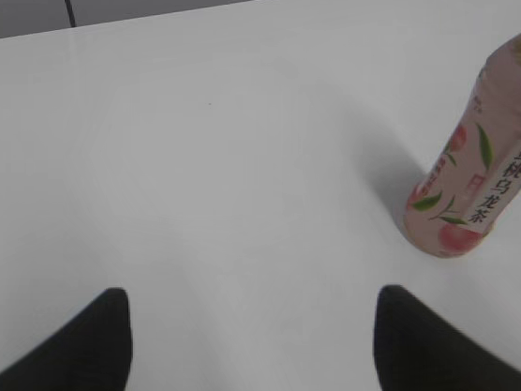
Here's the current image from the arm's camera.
camera to the bottle distance pls
Measure in cm.
Answer:
29.9 cm
State whether the bottle appears left or right of the gripper.
Answer:
right
